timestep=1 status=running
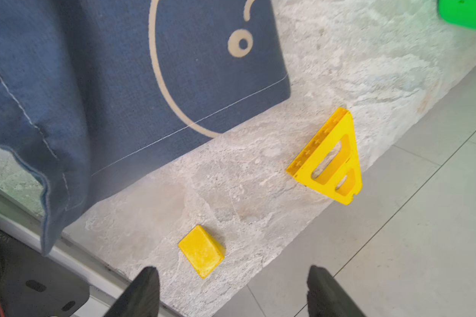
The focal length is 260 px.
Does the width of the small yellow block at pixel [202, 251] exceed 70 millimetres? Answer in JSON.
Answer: {"value": false}
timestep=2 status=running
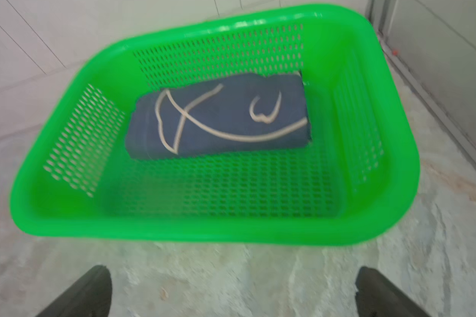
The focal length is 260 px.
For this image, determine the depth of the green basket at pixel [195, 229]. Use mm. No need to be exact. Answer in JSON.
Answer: {"value_mm": 201}
